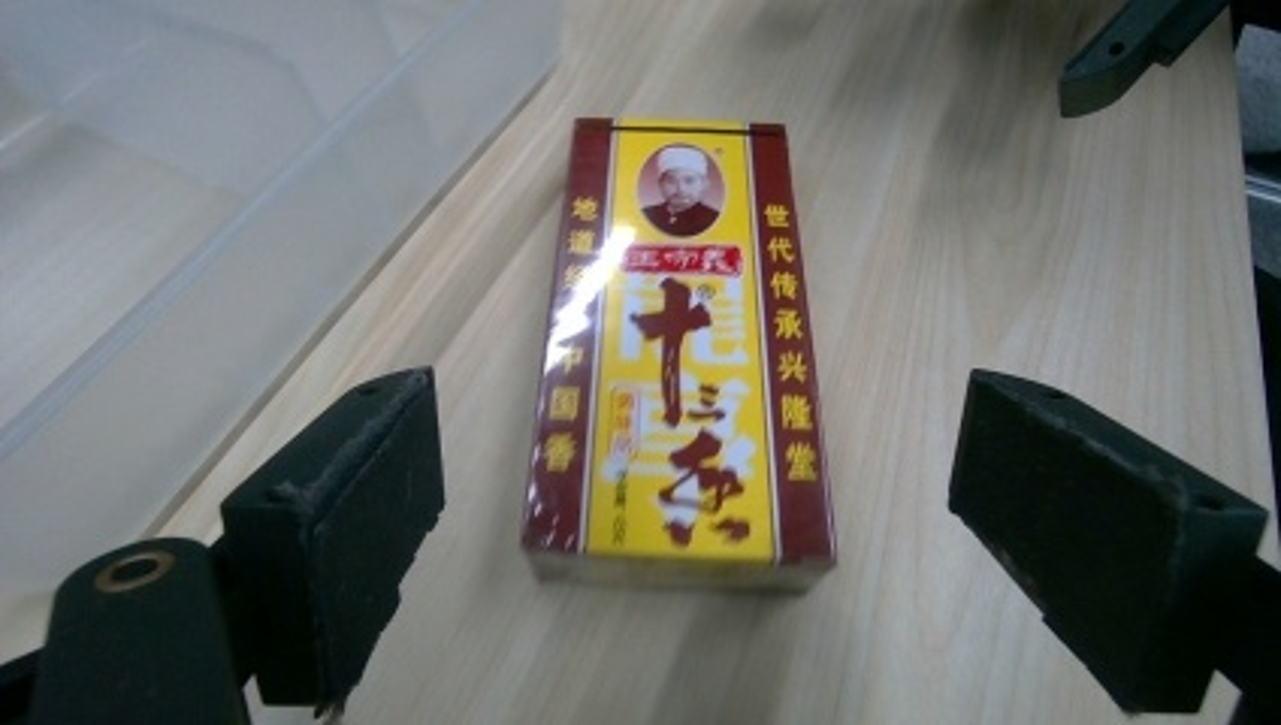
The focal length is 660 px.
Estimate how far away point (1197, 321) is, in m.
0.18
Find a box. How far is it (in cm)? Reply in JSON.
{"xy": [678, 496], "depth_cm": 12.5}
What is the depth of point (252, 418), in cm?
15.7
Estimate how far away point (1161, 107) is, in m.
0.23
